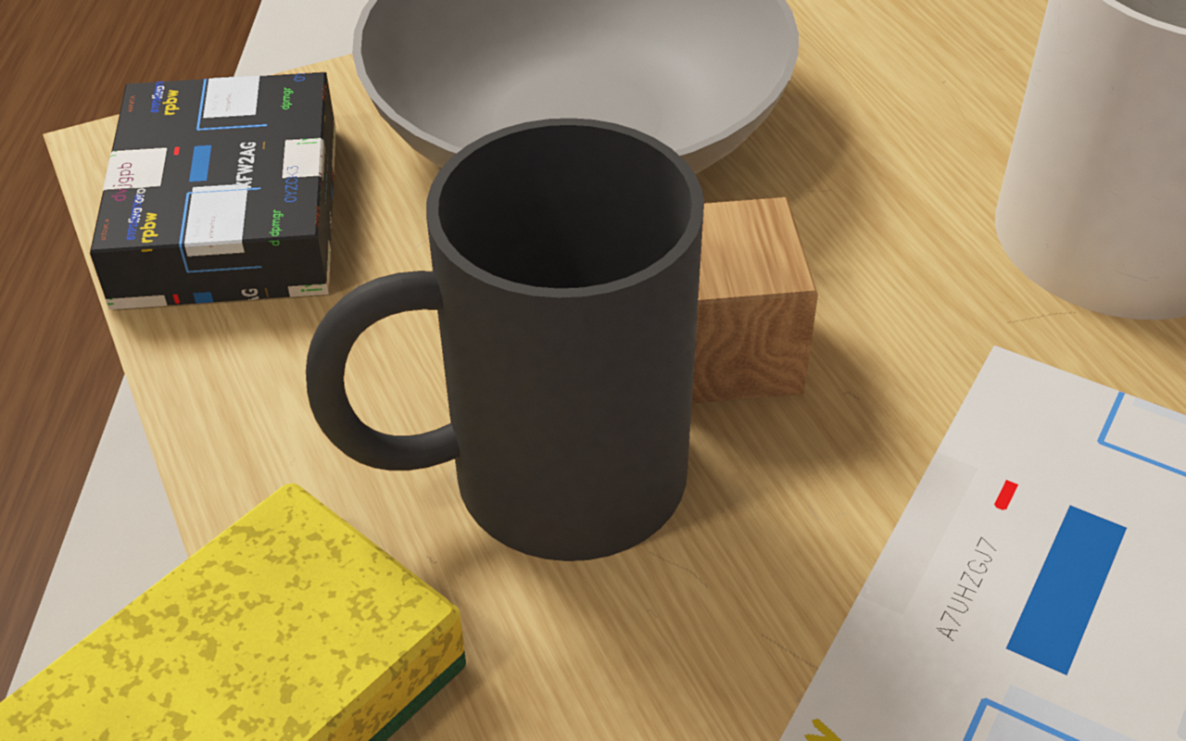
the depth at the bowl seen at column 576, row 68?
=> about 56.5cm
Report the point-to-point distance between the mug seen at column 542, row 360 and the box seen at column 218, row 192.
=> about 18.0cm
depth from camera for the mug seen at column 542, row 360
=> about 35.0cm
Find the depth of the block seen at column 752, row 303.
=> about 41.9cm
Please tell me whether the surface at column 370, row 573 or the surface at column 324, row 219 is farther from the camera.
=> the surface at column 324, row 219
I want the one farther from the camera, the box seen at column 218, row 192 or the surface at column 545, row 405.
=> the box seen at column 218, row 192
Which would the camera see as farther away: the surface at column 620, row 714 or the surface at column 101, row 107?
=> the surface at column 101, row 107
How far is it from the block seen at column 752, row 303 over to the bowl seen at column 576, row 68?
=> about 18.4cm
